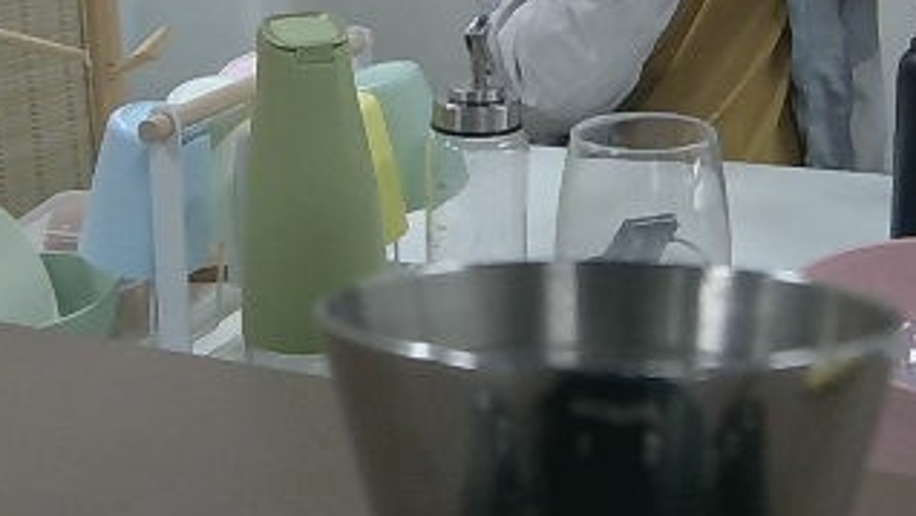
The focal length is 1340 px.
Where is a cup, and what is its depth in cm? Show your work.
Location: (646, 174)
Edge pixels: (560, 188), (724, 188)
Size in the image = 724 - 560 = 164 px
Real size ≈ 6.9 cm
Distance from the camera = focal length · real size / size in the image = 1340 · 6.9 / 164 = 56.4 cm
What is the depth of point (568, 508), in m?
0.146
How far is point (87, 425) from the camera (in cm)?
52.3
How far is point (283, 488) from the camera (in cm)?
47.1
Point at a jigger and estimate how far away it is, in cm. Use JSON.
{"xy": [614, 454], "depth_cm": 14.6}
